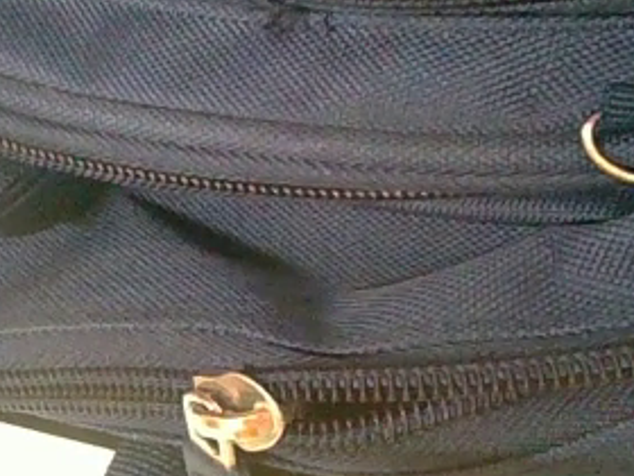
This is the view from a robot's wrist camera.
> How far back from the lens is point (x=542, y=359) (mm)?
It's about 98 millimeters away.
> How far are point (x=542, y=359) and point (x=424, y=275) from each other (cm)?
approx 1.9 centimeters
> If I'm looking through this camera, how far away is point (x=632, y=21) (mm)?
Roughly 93 millimeters.
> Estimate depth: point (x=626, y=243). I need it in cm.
Looks like 9.8 centimeters.
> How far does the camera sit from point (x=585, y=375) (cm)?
I'd estimate 9.7 centimeters.
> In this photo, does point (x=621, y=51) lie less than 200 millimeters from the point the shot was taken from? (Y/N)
Y.
